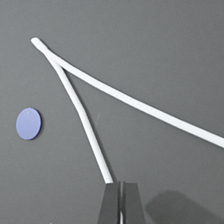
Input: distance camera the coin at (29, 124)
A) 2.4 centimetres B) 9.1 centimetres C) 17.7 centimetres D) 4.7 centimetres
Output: C
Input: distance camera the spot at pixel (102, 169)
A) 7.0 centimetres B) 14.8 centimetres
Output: B
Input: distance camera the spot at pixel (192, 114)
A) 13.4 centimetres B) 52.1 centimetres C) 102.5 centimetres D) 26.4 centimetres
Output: A
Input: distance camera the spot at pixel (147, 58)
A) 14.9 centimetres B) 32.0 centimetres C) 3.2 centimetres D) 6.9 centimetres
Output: A
